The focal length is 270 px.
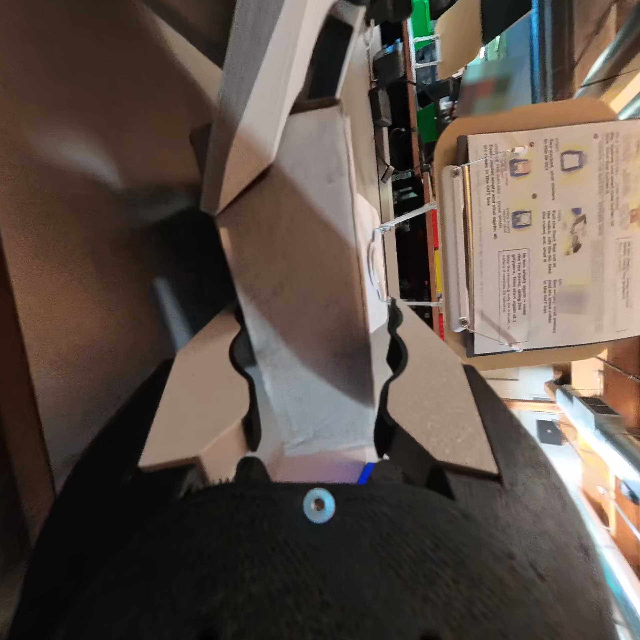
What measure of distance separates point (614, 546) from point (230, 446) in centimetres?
727.3

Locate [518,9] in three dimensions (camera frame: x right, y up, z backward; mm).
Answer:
(978, 1530, -1323)

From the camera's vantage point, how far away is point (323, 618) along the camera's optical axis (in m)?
0.04

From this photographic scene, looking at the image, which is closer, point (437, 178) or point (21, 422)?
point (21, 422)

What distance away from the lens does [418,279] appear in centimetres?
214.6

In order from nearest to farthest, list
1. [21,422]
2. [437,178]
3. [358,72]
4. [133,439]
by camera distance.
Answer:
1. [133,439]
2. [21,422]
3. [437,178]
4. [358,72]

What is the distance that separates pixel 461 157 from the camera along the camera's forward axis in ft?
1.11

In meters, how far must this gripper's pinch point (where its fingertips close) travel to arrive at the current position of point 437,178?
0.31

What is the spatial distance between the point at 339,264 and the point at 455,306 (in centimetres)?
30.9

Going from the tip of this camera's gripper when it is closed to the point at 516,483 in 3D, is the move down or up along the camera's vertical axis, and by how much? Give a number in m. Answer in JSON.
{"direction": "down", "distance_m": 0.049}

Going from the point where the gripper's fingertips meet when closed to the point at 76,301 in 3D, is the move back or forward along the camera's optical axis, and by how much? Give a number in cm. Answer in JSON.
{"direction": "back", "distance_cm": 5.3}

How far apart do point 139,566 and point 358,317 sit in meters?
0.09

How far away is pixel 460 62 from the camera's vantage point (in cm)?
155.0

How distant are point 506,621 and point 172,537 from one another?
0.171ft

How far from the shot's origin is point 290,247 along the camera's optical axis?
101 millimetres

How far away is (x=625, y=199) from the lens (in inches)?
14.01

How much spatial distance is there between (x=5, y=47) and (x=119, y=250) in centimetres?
6.6

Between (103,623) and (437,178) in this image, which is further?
(437,178)

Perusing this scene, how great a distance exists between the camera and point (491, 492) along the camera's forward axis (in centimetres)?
5.6

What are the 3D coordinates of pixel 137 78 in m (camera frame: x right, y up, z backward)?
(-0.085, 0.112, -0.125)

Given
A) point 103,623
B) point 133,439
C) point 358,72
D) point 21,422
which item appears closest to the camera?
point 103,623

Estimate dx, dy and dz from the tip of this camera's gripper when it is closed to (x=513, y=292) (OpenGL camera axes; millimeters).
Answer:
(259, 23, -206)

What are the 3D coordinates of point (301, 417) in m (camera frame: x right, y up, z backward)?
(-0.009, -0.048, -0.132)

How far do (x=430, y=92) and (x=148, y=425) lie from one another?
245.4cm

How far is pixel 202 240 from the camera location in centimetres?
15.3

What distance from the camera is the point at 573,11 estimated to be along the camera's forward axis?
4.72 meters
